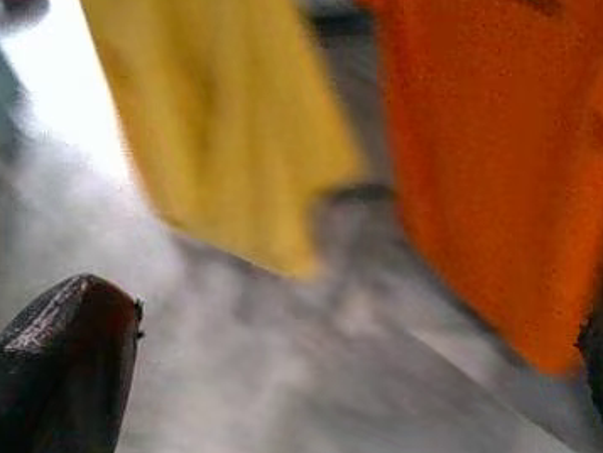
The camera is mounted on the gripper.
Is point <558, 291> nearer to the point the photo was taken from than point <162, 399>? (Y/N) Y
Tell which is farther away: point <414, 176> or point <120, 382>. point <414, 176>
Can you measure point <162, 399> to point <558, 291>? ~0.539 m
camera to point <357, 426> distance pls ~0.886 m
From this vantage point, how far off is point <406, 191>? ~1.003 m
